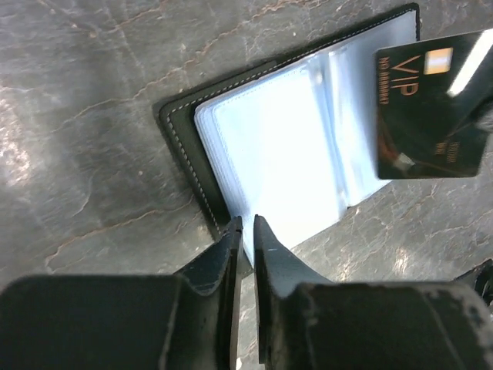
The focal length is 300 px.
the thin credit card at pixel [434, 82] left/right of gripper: right
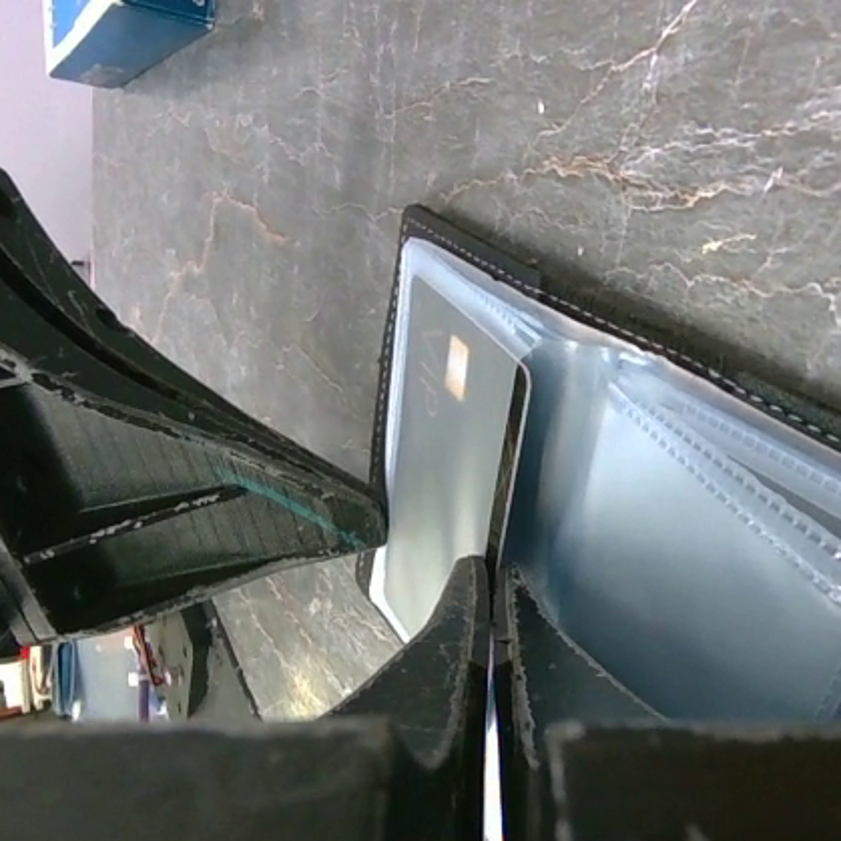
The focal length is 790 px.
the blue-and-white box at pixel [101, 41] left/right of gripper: left
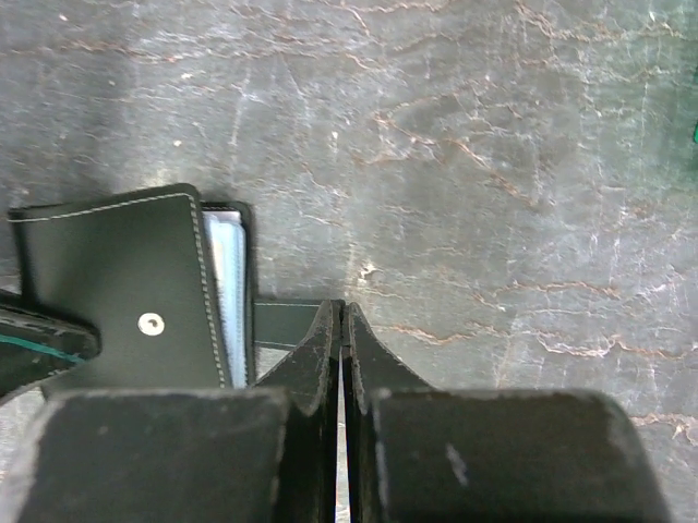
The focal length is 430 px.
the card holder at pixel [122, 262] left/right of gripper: left
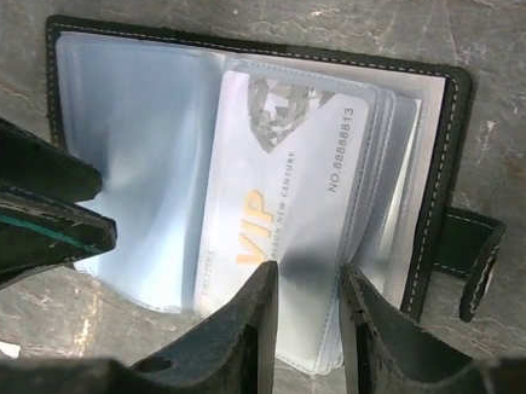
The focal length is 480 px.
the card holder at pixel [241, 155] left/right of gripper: left
